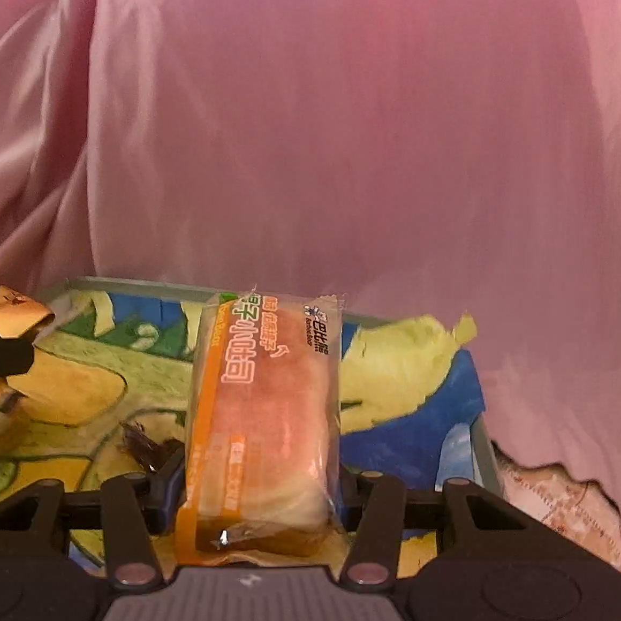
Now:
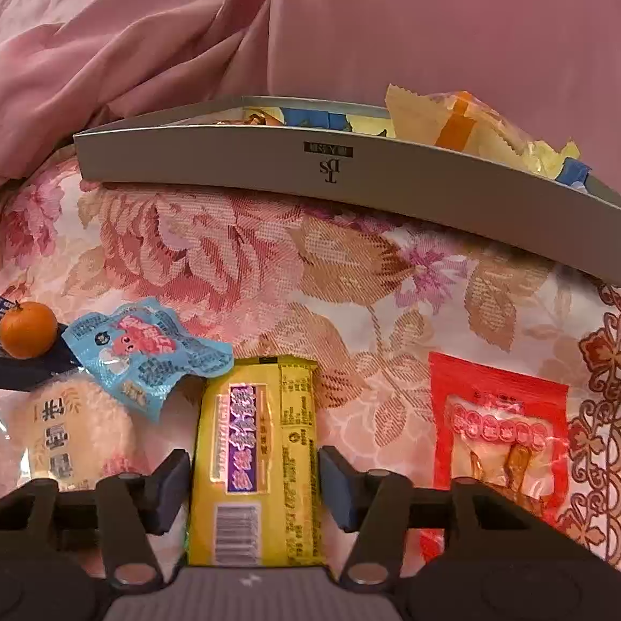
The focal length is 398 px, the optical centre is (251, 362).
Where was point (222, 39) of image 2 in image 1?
[41, 202]
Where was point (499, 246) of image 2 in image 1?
out of view
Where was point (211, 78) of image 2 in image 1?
[29, 260]
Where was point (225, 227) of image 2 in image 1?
hidden
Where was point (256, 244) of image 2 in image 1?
hidden
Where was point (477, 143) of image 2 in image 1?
hidden
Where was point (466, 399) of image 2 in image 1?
out of view
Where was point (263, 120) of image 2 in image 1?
[88, 311]
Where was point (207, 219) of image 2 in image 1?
hidden
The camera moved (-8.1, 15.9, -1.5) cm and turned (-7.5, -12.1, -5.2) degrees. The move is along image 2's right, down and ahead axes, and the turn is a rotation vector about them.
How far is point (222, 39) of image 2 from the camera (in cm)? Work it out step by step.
Match in image 1: (41, 202)
Lens distortion: too large to triangulate
Estimated depth ≈ 34.2 cm
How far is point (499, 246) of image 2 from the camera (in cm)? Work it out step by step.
Match in image 1: out of view, so can't triangulate
Estimated depth ≈ 15.8 cm
